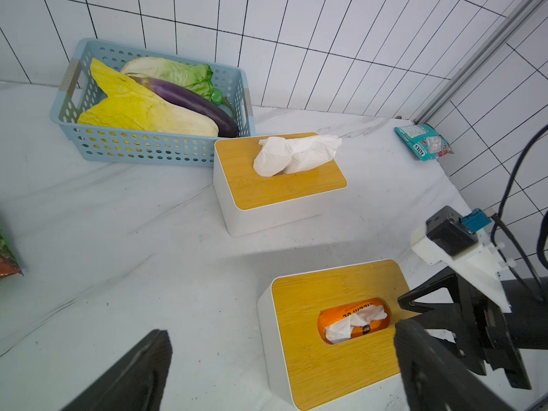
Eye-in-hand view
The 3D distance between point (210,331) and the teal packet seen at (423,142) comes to 29 inches.
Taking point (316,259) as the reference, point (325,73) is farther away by 7 inches.
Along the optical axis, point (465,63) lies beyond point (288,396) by 18 inches.
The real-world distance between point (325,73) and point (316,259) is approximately 18 inches.
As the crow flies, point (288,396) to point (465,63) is 36 inches.
